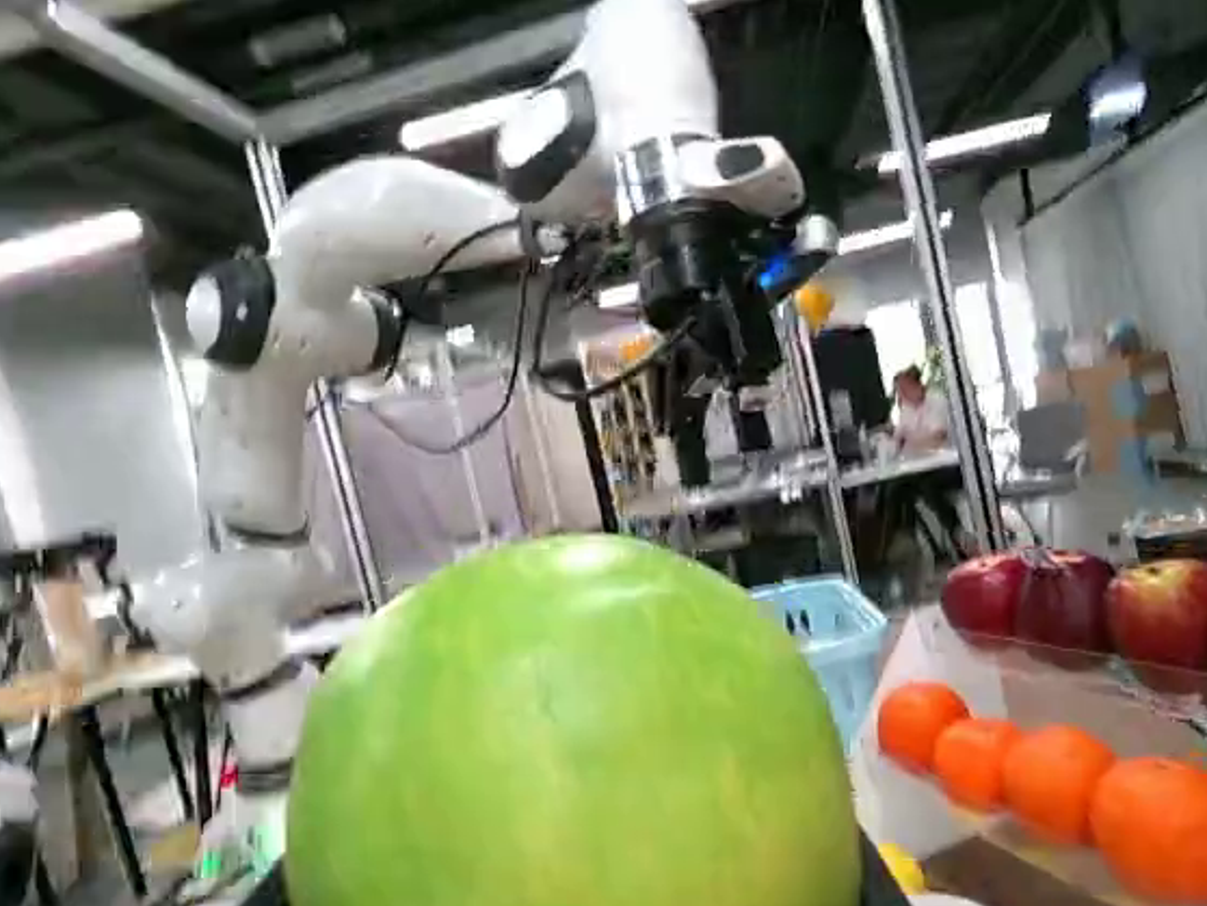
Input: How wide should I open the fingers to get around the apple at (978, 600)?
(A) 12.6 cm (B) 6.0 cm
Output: B
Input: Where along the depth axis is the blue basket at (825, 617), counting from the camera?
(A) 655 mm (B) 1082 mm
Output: B
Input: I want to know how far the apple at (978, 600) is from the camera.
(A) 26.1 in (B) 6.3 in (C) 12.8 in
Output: A
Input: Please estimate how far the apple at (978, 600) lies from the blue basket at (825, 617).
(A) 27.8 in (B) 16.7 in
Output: B
